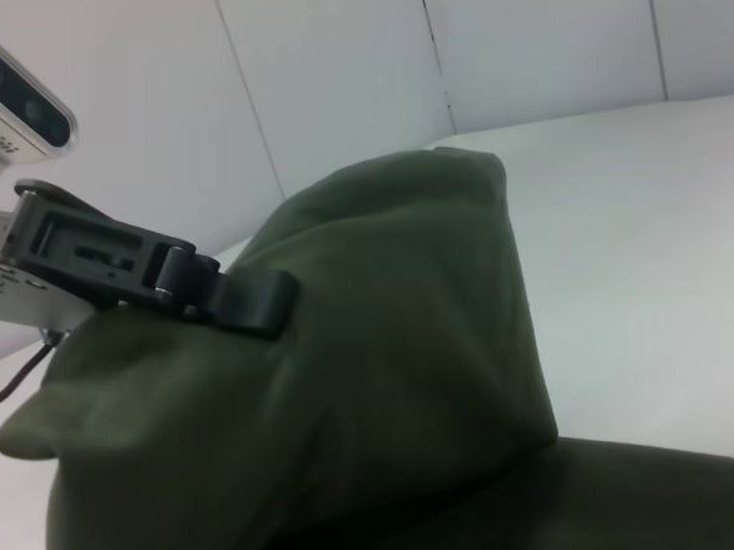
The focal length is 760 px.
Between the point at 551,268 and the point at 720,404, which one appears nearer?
the point at 720,404

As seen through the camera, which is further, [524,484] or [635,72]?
[635,72]

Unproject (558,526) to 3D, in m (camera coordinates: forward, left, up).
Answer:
(0.309, -0.078, -0.103)

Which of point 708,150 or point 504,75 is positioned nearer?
point 708,150

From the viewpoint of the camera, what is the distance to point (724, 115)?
2.959ft

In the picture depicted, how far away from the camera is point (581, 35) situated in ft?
3.62

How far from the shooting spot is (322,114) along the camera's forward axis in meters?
1.17

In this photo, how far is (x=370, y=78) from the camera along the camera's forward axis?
1228 mm

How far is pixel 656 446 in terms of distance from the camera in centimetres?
35.0

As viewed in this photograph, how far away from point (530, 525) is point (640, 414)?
10.1 centimetres

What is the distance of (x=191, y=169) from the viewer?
40.00 inches

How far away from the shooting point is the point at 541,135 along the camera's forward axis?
1.11 metres

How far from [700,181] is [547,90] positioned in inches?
20.37

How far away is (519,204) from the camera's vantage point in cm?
81.1

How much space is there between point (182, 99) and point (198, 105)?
24 millimetres

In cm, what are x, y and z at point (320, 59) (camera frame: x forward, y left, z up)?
(115.8, 7.1, 32.6)

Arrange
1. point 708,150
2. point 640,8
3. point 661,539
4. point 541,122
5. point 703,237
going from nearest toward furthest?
point 661,539 → point 703,237 → point 708,150 → point 640,8 → point 541,122

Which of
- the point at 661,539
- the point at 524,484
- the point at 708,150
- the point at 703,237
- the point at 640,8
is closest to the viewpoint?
the point at 661,539

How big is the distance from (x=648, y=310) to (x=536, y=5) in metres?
0.77

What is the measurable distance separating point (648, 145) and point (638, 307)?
1.459ft

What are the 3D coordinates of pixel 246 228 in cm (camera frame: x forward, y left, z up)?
(108.2, 17.2, 6.6)

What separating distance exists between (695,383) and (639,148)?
0.55 metres

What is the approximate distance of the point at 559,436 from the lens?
36.8 centimetres
